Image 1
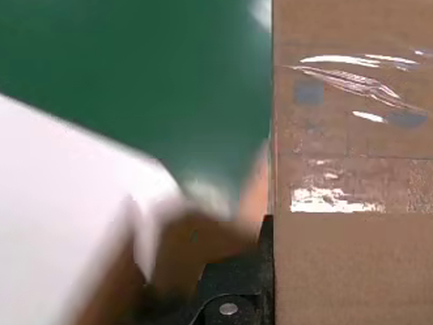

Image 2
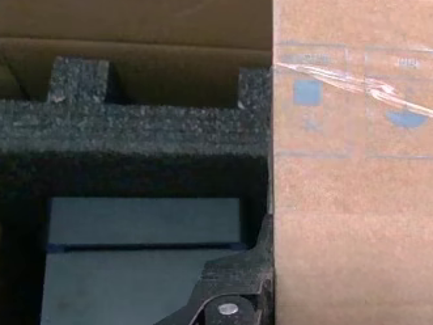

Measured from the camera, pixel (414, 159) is 13.7 centimetres away.
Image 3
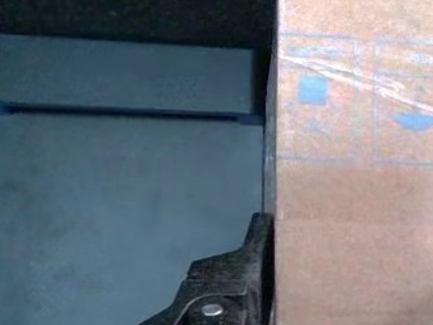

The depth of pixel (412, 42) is 14.2 centimetres.
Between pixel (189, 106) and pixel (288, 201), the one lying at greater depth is pixel (189, 106).
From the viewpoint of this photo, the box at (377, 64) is 14.1 centimetres away.
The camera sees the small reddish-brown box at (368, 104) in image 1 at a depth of 14.3 centimetres.
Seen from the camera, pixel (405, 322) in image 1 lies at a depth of 12.6 centimetres.
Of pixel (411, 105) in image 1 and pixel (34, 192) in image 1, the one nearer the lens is pixel (411, 105) in image 1.
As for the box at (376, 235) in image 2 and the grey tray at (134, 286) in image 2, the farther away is the grey tray.
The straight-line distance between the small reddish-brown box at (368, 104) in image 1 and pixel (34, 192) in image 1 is 46.2 centimetres.
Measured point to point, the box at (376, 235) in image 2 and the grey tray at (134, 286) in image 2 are 37.7 centimetres apart.
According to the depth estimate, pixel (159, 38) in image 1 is 65.7 centimetres from the camera.
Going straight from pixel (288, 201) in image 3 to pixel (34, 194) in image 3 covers 26.0 centimetres.
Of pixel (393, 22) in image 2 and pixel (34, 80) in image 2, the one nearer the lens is pixel (393, 22) in image 2.
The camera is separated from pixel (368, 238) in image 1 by 13.3 centimetres.
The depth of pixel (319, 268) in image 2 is 13.1 centimetres.
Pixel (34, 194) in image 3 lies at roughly 36.6 centimetres from the camera.
